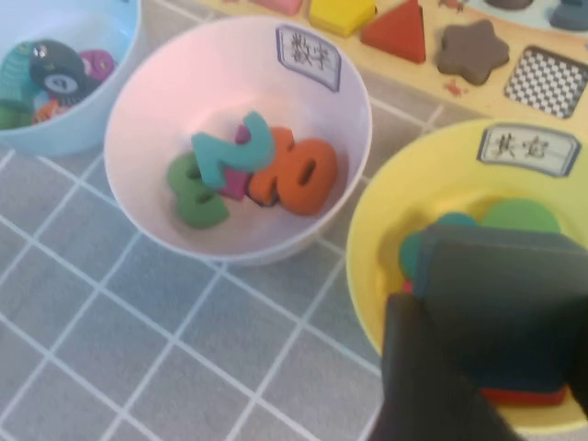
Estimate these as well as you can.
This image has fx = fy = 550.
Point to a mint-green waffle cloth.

This image doesn't seem to have a mint-green waffle cloth in it.

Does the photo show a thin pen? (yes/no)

No.

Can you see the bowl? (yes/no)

Yes.

